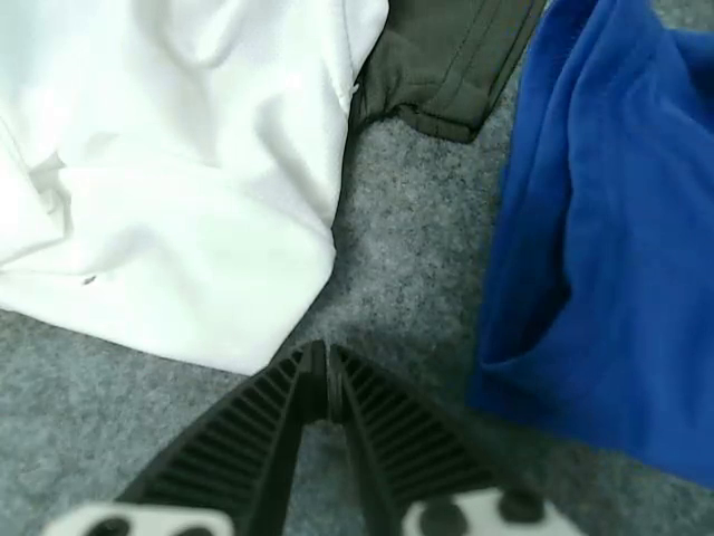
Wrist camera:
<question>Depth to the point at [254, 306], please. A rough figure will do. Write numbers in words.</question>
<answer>One hundred twenty-nine millimetres.</answer>
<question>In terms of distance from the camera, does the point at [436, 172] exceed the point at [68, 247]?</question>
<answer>Yes.</answer>
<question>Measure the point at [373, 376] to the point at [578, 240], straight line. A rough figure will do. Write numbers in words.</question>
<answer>Eighty-four millimetres.</answer>
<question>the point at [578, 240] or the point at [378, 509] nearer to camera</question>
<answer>The point at [378, 509].</answer>
